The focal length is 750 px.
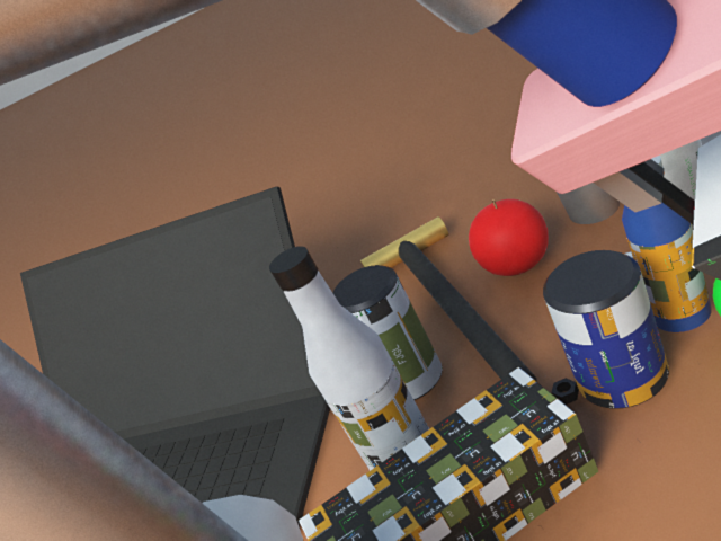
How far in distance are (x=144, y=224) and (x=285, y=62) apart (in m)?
0.771

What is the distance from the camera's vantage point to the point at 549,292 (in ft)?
1.871

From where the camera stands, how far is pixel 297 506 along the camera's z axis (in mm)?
646

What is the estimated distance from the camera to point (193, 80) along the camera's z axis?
2.329 meters

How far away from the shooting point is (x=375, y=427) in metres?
0.569

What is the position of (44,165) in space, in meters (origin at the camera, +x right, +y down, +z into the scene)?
(-0.939, -0.313, 2.249)

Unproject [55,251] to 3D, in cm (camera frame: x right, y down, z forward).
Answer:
(-61.8, -3.8, 153.4)

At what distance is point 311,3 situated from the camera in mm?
2526

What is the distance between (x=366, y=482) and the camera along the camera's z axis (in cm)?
55.7

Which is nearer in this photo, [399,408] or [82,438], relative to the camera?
[82,438]

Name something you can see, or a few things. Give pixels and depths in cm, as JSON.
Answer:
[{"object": "hammer", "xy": [447, 294], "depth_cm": 77.8}, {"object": "nut", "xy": [564, 387], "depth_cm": 63.3}, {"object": "laptop", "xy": [190, 349], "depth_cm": 81.0}, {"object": "can", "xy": [392, 324], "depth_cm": 66.1}]

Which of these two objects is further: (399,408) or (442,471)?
(399,408)

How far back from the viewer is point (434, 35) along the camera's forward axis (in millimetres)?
1634

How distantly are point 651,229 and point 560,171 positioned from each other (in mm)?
265

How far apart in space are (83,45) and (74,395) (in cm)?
70.3

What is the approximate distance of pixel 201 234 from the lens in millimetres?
801

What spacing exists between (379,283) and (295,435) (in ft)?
0.581
